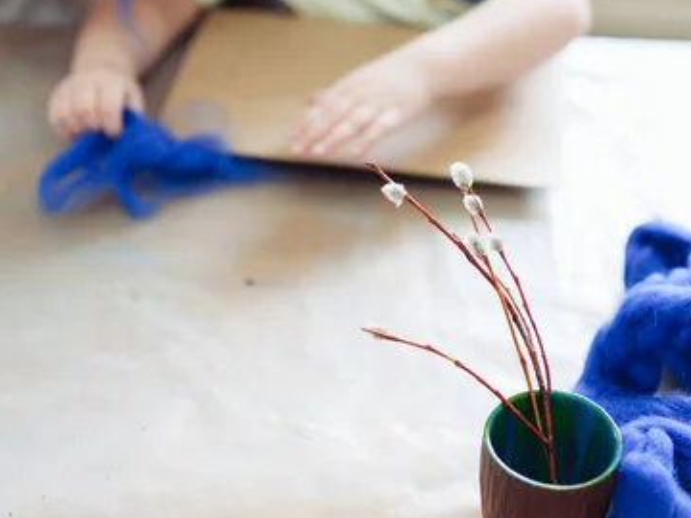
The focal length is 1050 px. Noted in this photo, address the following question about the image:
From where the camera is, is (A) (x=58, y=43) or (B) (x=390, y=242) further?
(A) (x=58, y=43)

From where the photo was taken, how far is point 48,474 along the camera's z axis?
0.62 meters

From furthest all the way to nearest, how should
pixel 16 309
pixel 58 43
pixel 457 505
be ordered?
1. pixel 58 43
2. pixel 16 309
3. pixel 457 505

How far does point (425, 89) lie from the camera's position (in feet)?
2.71

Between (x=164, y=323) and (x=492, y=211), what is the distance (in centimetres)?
26

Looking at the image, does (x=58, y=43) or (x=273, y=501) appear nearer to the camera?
(x=273, y=501)

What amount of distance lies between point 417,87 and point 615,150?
17cm

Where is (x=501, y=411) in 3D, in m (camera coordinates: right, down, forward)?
(0.08, 0.08, 0.55)

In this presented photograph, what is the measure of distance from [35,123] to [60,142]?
0.13 ft

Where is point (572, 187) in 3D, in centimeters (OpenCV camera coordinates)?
(18, -6, 82)

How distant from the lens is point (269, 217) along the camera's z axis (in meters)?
0.80

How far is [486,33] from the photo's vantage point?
0.84 metres

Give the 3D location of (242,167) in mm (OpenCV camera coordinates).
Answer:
(-80, -72, 826)

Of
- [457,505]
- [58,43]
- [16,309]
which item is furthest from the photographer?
[58,43]

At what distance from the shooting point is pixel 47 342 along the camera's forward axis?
70 cm

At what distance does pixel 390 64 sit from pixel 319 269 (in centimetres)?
19

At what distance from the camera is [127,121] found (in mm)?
830

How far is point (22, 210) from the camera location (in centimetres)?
81

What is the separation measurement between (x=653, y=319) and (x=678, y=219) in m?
0.19

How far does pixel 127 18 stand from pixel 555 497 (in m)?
0.60

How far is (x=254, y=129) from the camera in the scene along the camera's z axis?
0.84m

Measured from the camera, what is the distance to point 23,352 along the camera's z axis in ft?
2.27

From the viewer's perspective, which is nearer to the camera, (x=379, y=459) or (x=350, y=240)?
(x=379, y=459)
